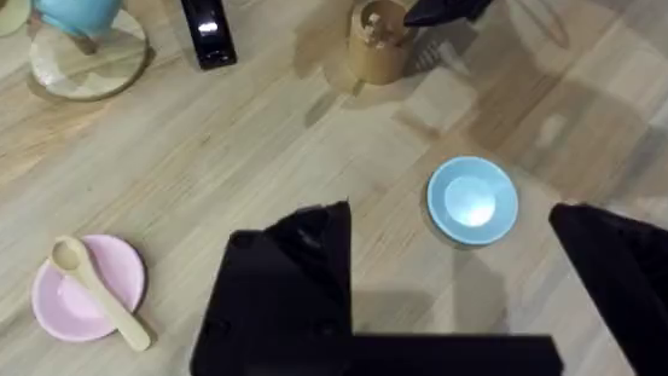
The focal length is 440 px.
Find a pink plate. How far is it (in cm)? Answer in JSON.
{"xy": [67, 310], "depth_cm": 32.9}
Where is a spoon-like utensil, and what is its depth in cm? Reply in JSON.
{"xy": [69, 255], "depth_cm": 33.3}
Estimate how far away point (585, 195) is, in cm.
40.0
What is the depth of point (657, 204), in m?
0.403
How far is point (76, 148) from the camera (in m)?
0.377
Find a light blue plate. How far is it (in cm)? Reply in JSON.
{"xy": [471, 190], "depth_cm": 38.9}
